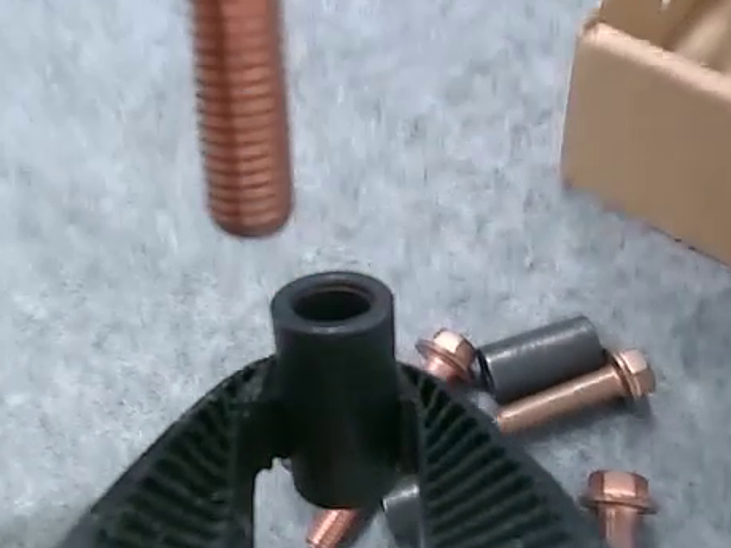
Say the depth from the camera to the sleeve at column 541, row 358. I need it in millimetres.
201 mm
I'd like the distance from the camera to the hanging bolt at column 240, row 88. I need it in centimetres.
6.6 cm
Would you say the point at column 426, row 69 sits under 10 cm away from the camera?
No
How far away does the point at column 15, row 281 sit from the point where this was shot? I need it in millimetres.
262 mm
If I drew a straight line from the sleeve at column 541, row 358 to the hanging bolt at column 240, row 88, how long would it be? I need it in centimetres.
15.4 cm
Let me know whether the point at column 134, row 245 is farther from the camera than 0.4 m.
No
